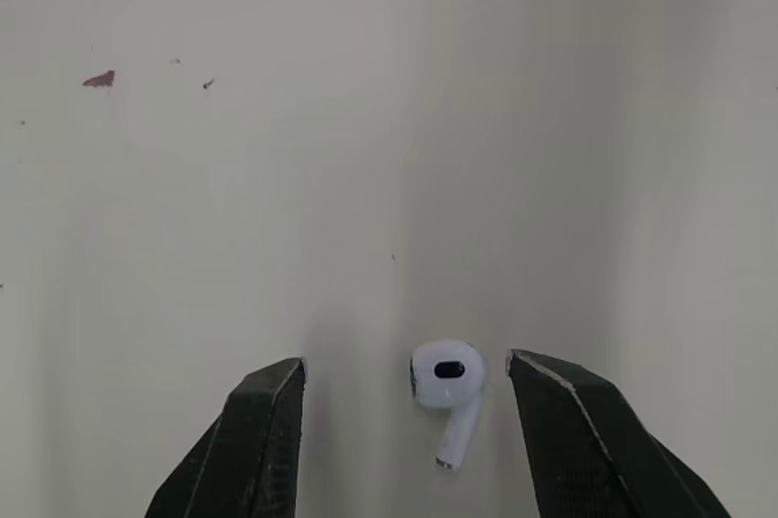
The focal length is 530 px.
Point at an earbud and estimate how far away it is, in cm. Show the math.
Pixel: (447, 370)
Opposite edges: (448, 340), (448, 469)
Size in pixels = 469 - 340 = 129 px
True size ≈ 2.8 cm
Depth = focal length × true size / size in pixels = 530 × 2.8 / 129 = 11.5 cm
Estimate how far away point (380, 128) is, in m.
0.11
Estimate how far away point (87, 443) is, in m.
0.12
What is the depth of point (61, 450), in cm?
12.0
